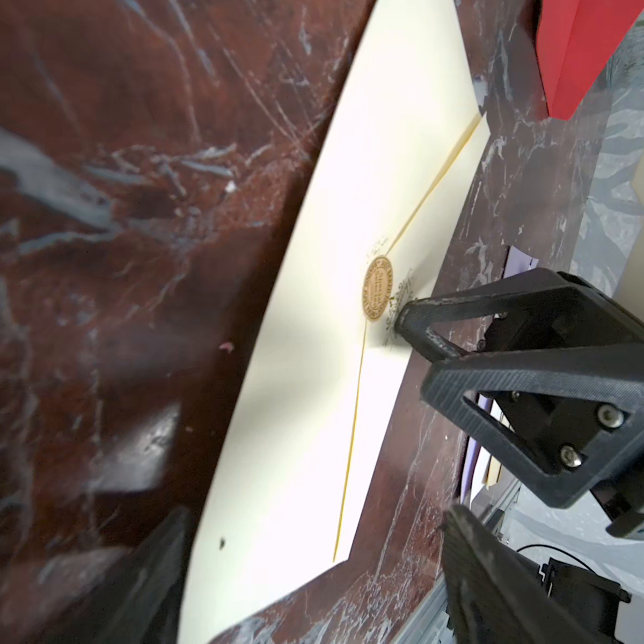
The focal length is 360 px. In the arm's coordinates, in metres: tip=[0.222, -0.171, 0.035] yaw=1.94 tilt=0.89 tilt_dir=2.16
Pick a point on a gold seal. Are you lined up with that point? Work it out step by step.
Gold seal: pixel (379, 271)
Where the gripper would land if it went straight down: (249, 476)
Gap right in the picture ≈ 0.069 m
Gap up in the picture ≈ 0.051 m
Picture right, in the arm's axes = (cos(yaw), sin(yaw)) = (cos(1.94), sin(1.94)) = (-0.361, 0.933)
Picture up, in the arm's axes = (-sin(yaw), cos(yaw)) = (-0.933, -0.361)
Move = gap right × picture right + gap up × picture up = 0.069 × (-0.361, 0.933) + 0.051 × (-0.933, -0.361) = (-0.072, 0.046) m
Target = tip + move = (0.222, -0.171) + (-0.072, 0.046) = (0.150, -0.125) m
Distance to move = √((-0.072)² + 0.046²) = 0.085 m
Lined up (within 0.02 m)? 0.085 ≥ 0.02, so no
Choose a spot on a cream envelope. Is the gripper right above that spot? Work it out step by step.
Cream envelope: pixel (408, 135)
Where the gripper would land if it went straight down: (249, 476)
Gap right in the picture ≈ 0.084 m
Gap up in the picture ≈ 0.100 m
Picture right, in the arm's axes = (cos(yaw), sin(yaw)) = (cos(1.94), sin(1.94)) = (-0.361, 0.933)
Picture up, in the arm's axes = (-sin(yaw), cos(yaw)) = (-0.933, -0.361)
Move = gap right × picture right + gap up × picture up = 0.084 × (-0.361, 0.933) + 0.100 × (-0.933, -0.361) = (-0.124, 0.042) m
Target = tip + move = (0.222, -0.171) + (-0.124, 0.042) = (0.098, -0.129) m
Distance to move = √((-0.124)² + 0.042²) = 0.131 m
Lined up (within 0.02 m)? 0.131 ≥ 0.02, so no
